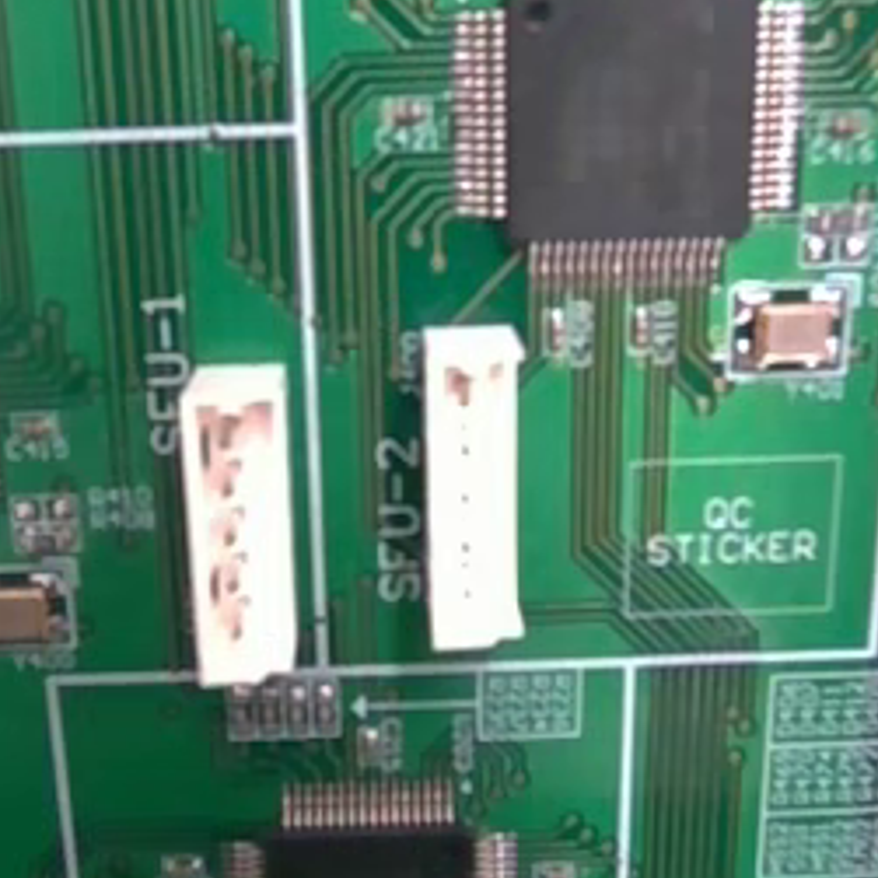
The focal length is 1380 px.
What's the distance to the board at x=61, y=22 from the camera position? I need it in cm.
The board at x=61, y=22 sits about 5.4 cm away.
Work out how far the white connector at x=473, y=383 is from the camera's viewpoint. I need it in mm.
54 mm, roughly.
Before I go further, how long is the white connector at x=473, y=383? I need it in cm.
Somewhere around 1.3 cm.
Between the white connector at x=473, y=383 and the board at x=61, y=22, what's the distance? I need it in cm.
Around 2.1 cm, point to point.
